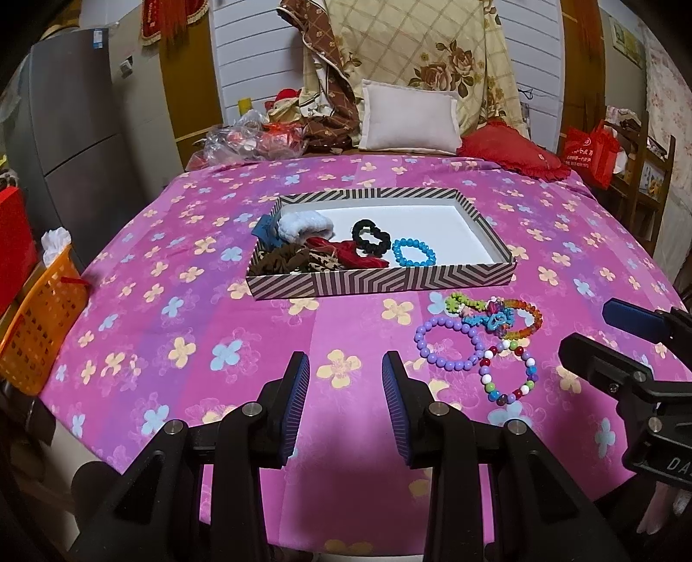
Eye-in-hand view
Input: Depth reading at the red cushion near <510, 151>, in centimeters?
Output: 67.7 centimetres
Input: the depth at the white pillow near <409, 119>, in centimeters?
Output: 85.7 centimetres
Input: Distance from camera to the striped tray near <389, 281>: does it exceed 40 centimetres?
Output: no
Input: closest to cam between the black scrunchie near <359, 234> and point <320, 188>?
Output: the black scrunchie near <359, 234>
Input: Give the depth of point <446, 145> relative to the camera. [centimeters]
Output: 85.1 centimetres
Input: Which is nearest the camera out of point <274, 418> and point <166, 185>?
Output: point <274, 418>
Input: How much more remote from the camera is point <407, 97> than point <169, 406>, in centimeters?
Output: 65.8 centimetres
